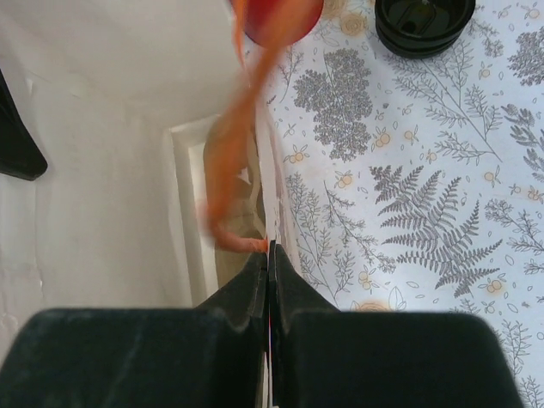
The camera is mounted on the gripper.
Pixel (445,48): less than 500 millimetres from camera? Yes
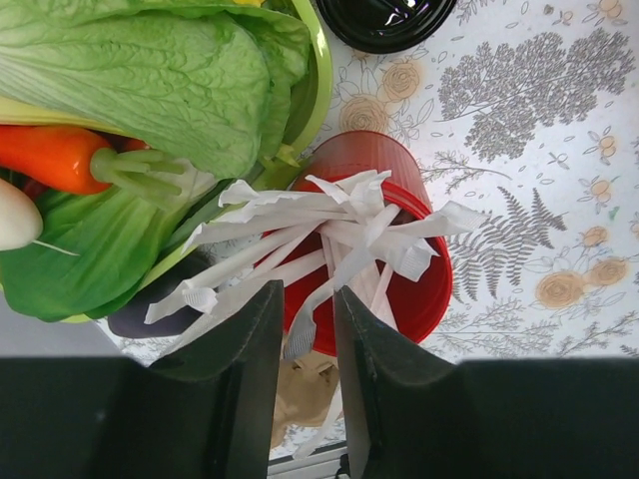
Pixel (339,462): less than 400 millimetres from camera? No
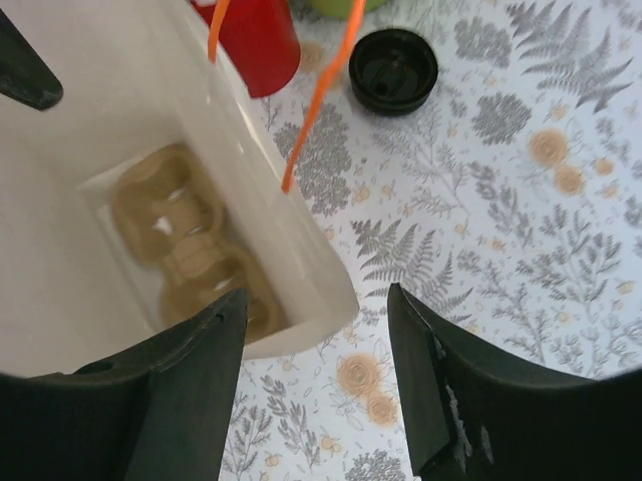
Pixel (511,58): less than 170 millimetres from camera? No
